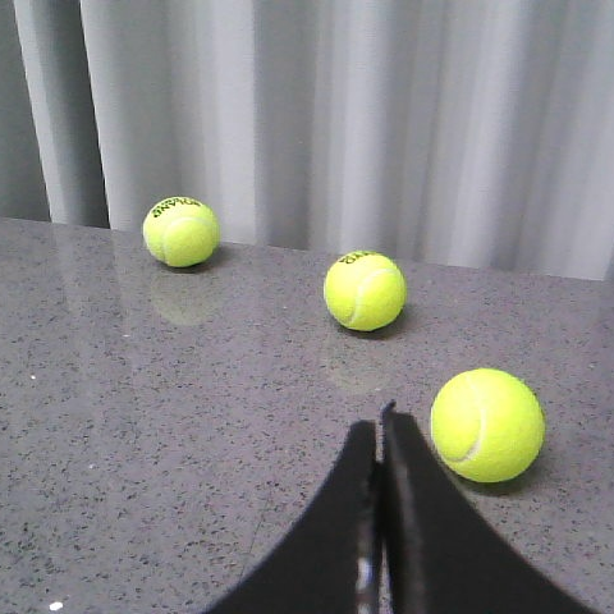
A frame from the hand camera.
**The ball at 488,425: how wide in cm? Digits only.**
6.6

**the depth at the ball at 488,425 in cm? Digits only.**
35.3

